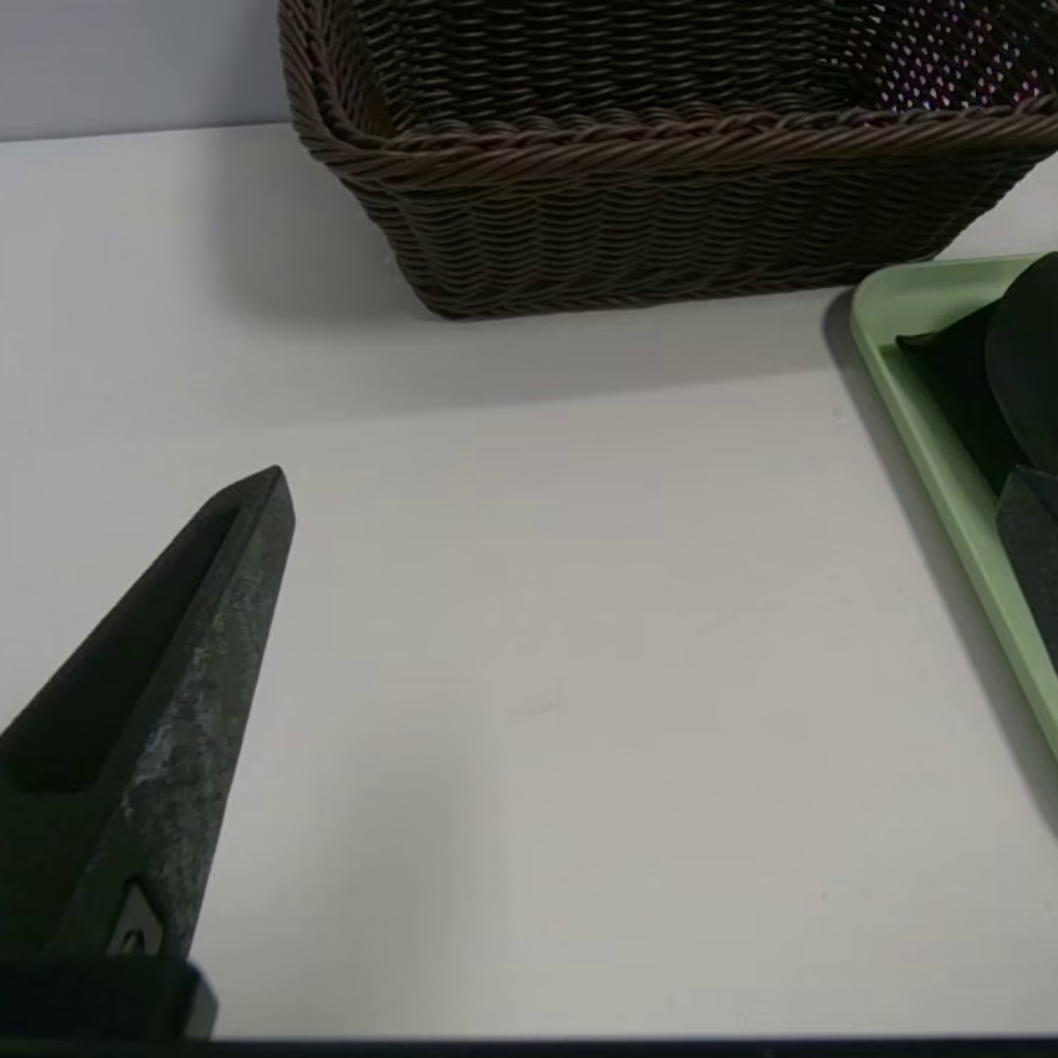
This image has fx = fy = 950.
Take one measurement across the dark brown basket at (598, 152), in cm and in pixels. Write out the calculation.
Physical size ≈ 25.1 cm
Opposite edges: (318, 158), (1041, 158)
Apparent size = 1041 − 318 = 723 px
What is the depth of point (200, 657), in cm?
8.6
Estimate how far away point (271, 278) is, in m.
0.407
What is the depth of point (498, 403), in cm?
36.7
